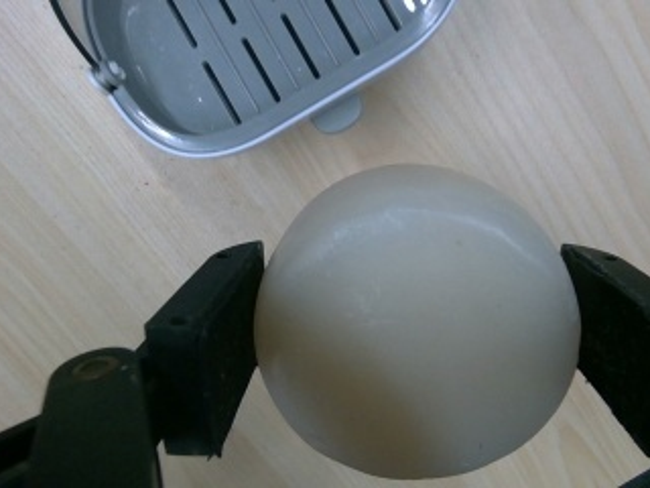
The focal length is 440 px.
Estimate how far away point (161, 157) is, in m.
0.198
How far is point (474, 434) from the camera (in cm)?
7.9
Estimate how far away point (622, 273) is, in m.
0.083
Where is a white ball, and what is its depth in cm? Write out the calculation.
Location: (417, 322)
Endpoints: (256, 321), (577, 321)
Size in the image = 577 - 256 = 321 px
Real size ~ 5.9 cm
Depth = focal length * real size / size in the image = 440 * 5.9 / 321 = 8.1 cm
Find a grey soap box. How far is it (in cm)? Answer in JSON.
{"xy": [214, 70], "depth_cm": 16.5}
